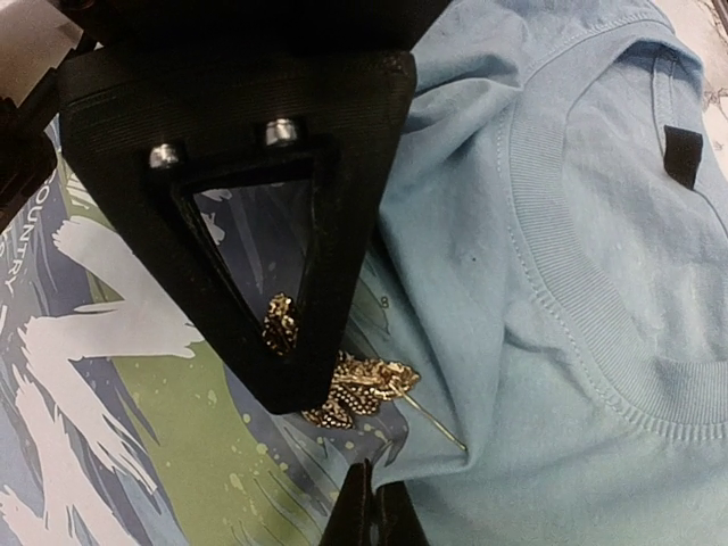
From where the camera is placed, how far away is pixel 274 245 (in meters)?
0.116

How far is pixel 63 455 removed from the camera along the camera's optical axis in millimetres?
109

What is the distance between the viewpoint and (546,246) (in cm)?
10.4

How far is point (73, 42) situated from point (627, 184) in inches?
6.25

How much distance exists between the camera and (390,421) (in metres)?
0.096

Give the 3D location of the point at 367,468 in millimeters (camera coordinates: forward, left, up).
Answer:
(88, 1, -47)

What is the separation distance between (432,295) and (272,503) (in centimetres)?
7.5

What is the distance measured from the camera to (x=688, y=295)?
92 millimetres

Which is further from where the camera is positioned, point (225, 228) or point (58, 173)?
point (58, 173)

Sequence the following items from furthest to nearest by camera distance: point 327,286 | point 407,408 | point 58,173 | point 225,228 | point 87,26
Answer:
point 58,173 > point 225,228 > point 407,408 > point 327,286 > point 87,26

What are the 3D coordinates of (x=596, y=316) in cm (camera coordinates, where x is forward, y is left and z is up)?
(9.7, -6.5, -1.1)

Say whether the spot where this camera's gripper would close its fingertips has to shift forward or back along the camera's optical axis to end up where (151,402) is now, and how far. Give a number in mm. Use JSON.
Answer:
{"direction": "forward", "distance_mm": 18}

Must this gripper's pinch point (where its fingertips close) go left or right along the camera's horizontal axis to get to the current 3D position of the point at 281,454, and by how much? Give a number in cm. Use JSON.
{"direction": "left", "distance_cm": 2.6}

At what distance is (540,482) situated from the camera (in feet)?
0.285

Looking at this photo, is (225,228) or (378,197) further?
(225,228)

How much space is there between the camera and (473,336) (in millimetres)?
96

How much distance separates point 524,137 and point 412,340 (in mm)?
76

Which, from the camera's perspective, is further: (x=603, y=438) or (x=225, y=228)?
(x=225, y=228)

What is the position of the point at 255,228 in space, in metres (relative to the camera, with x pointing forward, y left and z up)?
(0.121, 0.038, 0.017)

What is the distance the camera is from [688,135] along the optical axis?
104 millimetres

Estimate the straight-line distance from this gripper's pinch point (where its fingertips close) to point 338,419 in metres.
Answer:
0.019

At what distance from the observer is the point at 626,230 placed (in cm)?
10.4

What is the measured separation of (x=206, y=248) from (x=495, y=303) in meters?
0.073

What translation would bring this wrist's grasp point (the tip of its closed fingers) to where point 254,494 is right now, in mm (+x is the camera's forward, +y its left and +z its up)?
(3, 35, -9)

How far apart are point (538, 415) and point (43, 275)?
208mm

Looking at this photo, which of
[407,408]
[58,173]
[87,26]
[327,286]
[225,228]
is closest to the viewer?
[87,26]

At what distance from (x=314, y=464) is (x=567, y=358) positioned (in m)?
0.075
